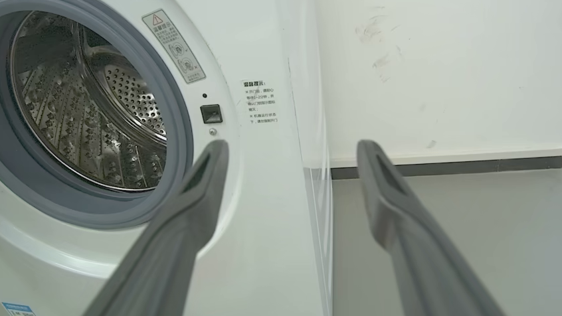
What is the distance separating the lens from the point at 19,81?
520 millimetres

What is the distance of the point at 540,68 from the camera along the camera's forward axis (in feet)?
2.687

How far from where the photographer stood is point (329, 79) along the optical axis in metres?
0.922

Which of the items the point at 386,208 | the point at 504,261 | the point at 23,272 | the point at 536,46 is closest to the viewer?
the point at 386,208

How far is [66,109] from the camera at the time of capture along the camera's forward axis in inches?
29.20

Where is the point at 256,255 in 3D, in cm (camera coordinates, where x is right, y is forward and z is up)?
(-3.3, 45.3, -13.0)

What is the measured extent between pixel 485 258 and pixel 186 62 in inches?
29.19

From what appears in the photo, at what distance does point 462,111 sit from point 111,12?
89.3 cm

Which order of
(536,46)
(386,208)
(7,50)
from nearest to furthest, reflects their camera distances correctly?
1. (386,208)
2. (7,50)
3. (536,46)

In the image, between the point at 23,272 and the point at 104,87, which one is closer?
the point at 23,272

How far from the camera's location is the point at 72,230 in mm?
517

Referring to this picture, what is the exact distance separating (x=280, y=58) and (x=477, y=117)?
81.2 cm

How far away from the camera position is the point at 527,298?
0.626m

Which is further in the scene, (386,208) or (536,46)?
(536,46)

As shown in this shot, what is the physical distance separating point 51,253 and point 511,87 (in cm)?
109.8

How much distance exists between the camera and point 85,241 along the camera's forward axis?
0.526m

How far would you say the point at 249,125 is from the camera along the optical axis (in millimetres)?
353

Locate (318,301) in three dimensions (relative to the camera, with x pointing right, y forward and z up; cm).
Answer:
(5.3, 48.3, -20.4)

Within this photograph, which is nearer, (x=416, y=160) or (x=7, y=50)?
(x=7, y=50)

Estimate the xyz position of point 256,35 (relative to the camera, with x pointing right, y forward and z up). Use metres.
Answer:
(-0.024, 0.305, 0.117)

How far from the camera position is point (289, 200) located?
39.7 cm

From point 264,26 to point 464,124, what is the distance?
0.822 meters

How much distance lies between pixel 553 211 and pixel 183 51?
94.3cm
